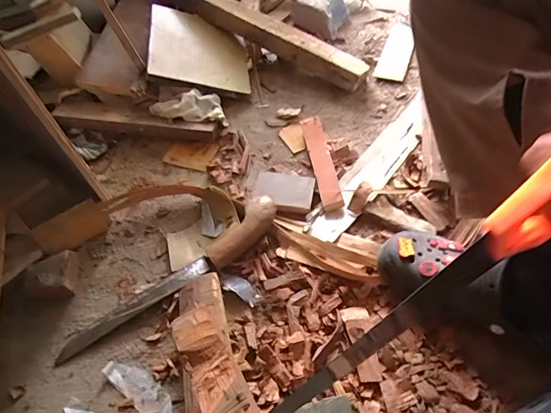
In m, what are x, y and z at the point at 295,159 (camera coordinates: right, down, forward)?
(0.037, -0.086, 0.698)

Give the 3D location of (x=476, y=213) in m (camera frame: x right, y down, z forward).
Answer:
(0.245, 0.009, 0.466)

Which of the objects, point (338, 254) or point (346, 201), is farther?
point (346, 201)

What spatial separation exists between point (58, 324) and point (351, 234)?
44.6cm

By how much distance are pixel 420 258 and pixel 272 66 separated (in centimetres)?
56.0

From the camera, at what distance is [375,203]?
24.48 inches

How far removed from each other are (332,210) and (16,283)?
481 mm

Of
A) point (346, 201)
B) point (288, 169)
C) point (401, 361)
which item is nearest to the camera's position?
point (401, 361)

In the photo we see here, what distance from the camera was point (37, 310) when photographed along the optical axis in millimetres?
563

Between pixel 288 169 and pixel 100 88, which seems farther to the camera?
pixel 100 88

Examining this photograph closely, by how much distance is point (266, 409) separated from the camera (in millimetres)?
452

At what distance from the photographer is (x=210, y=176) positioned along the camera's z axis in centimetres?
68.0

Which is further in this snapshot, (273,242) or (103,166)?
(103,166)

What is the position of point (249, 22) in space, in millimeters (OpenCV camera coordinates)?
(-55, -392, 815)

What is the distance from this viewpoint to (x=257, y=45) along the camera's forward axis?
2.755 ft

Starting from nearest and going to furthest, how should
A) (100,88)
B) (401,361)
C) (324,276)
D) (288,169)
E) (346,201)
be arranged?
(401,361), (324,276), (346,201), (288,169), (100,88)

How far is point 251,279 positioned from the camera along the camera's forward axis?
1.828 ft

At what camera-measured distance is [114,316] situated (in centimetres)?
54.8

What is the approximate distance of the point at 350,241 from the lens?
0.571 m

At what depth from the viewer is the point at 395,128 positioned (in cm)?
71.1

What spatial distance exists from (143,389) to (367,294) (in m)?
0.317

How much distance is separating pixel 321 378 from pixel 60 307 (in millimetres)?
389

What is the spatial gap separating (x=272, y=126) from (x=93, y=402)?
20.77 inches
